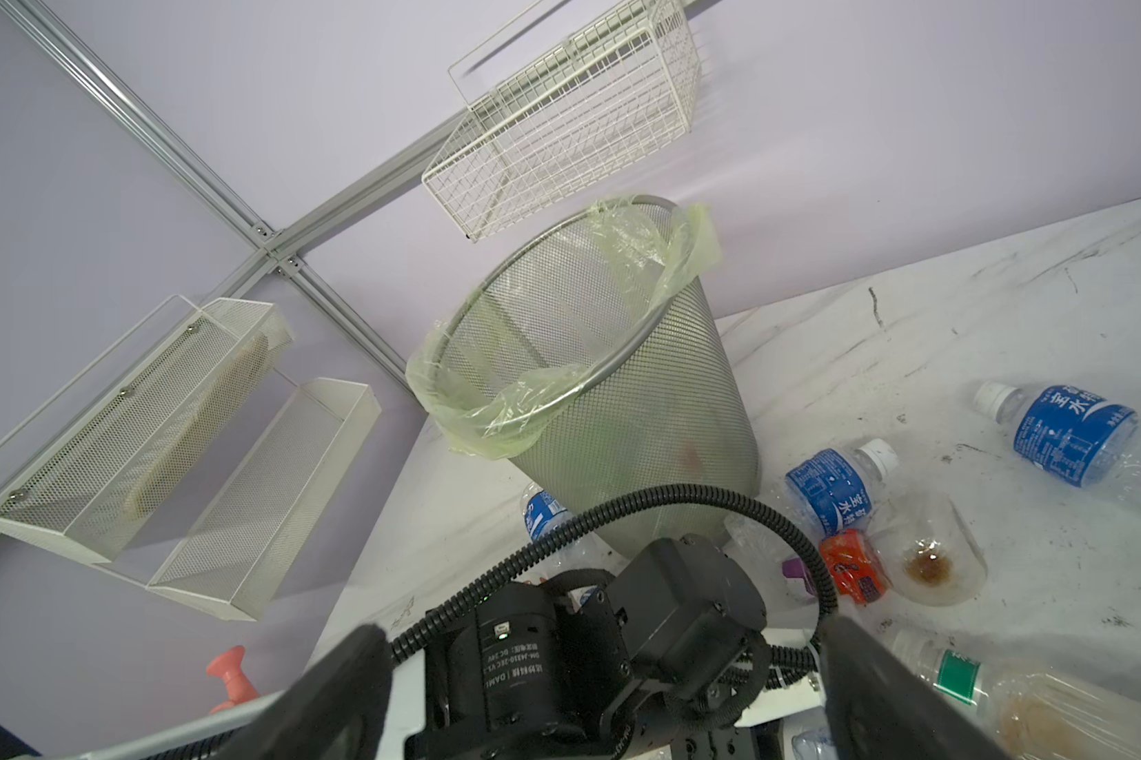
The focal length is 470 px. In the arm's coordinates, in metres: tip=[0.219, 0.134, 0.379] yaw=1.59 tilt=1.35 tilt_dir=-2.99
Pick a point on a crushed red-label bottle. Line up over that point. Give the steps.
Crushed red-label bottle: at (847, 552)
Spot straight below the gripper: below the image
Offset right in the image ~ 0.049 m
Offset up in the image ~ 0.155 m
Image right, in the arm's axes = (cos(yaw), sin(yaw)) = (cos(1.59), sin(1.59)) = (-0.019, 1.000)
Image up, in the arm's axes = (-sin(yaw), cos(yaw)) = (-1.000, -0.019)
Move = offset right * image right + offset up * image up = 0.049 * (-0.019, 1.000) + 0.155 * (-1.000, -0.019) = (-0.156, 0.046) m
Target = tip + move = (0.219, 0.134) + (-0.156, 0.046) = (0.063, 0.180) m
Distance to move = sqrt((-0.156)**2 + 0.046**2) = 0.163 m
Lined up already (within 0.02 m)? 0.163 >= 0.02, so no
